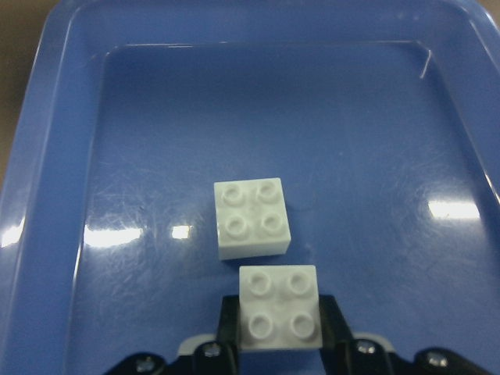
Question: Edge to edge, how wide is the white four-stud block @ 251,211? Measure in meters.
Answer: Probably around 0.031 m.

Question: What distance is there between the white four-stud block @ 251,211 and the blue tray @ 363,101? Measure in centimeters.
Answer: ~11.1 cm

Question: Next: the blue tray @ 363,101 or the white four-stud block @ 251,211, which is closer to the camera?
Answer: I'd say the white four-stud block.

